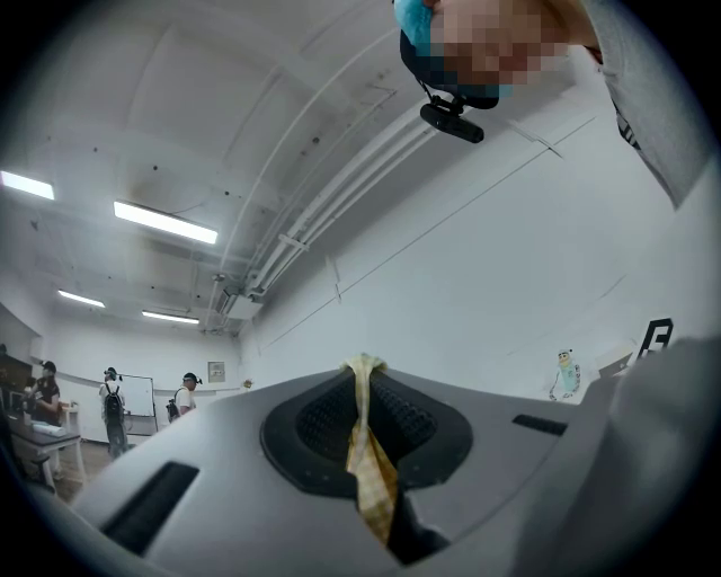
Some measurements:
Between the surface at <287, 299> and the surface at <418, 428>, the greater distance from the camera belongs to the surface at <287, 299>.
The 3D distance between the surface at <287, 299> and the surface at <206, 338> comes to 3.18 m.
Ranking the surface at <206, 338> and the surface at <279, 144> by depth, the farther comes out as the surface at <206, 338>.
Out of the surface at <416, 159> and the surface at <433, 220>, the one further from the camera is the surface at <416, 159>.
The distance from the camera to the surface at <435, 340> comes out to 1.15 m.
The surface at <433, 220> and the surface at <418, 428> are 1.54 m apart.
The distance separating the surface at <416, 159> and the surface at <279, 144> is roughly 1.37 m.
